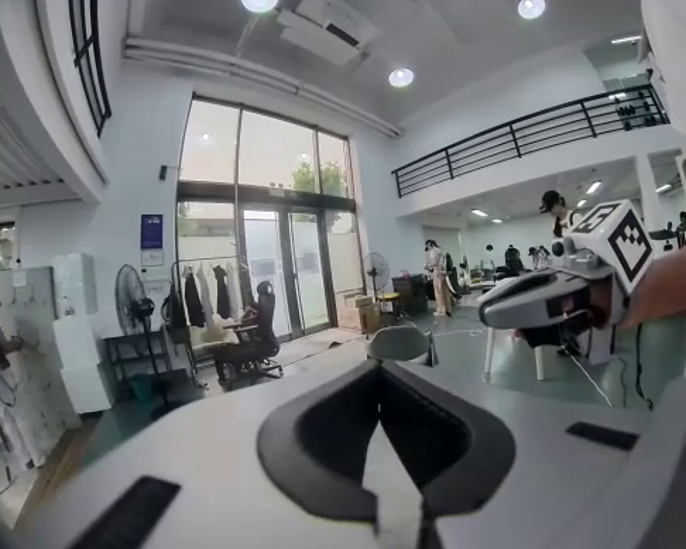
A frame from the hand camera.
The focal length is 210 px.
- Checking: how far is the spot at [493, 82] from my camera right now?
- 2.83 m.
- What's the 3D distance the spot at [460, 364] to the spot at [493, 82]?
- 5.52 m.
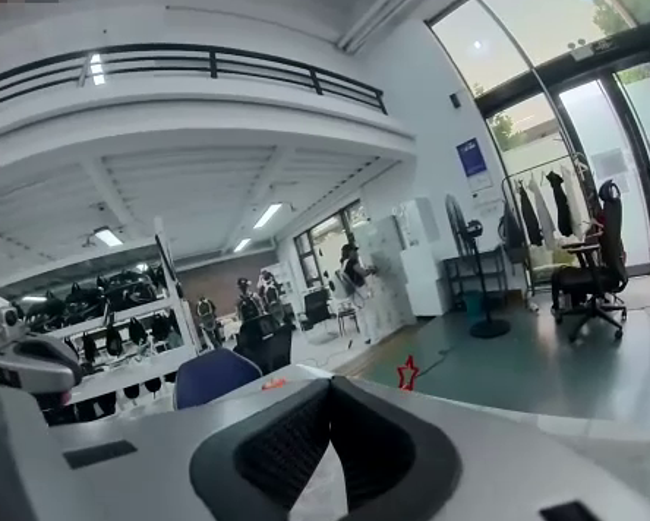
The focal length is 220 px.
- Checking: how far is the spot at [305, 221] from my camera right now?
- 5.12 m.
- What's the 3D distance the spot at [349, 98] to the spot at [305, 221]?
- 2.86 m.
